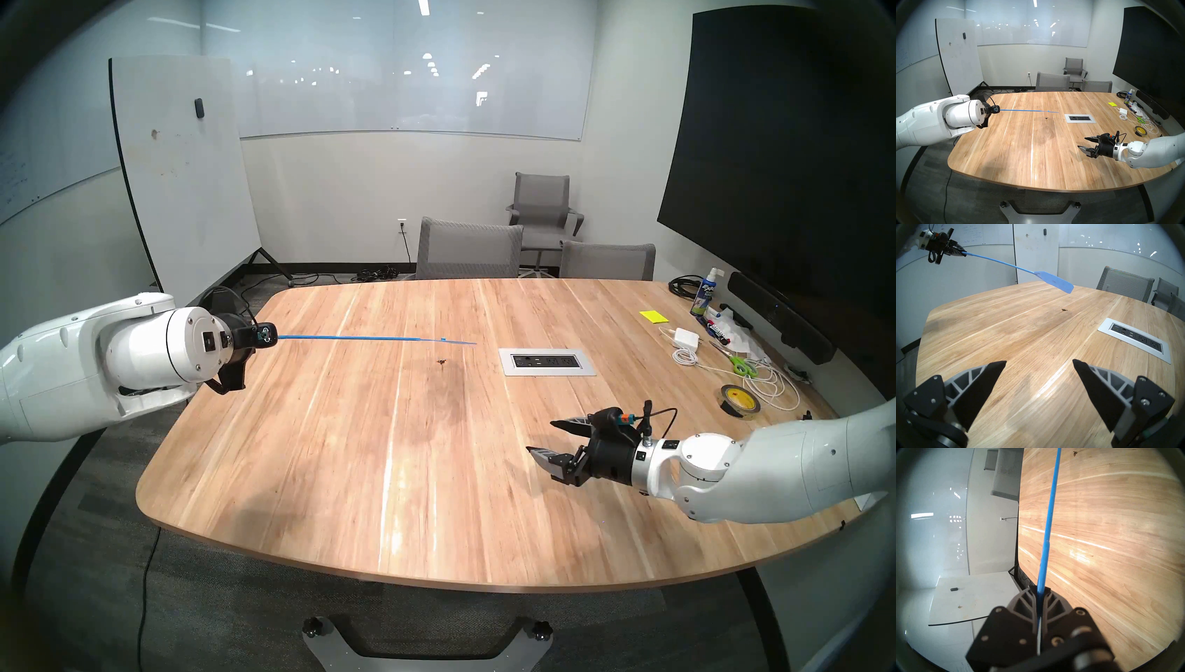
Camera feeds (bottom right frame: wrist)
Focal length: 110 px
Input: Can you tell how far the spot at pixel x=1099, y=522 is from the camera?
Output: 289 mm
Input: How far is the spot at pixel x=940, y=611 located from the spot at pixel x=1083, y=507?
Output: 2023 mm
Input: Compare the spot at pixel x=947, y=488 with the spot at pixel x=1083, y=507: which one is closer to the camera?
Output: the spot at pixel x=1083, y=507
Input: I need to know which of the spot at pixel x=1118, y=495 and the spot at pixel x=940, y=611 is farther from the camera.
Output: the spot at pixel x=940, y=611
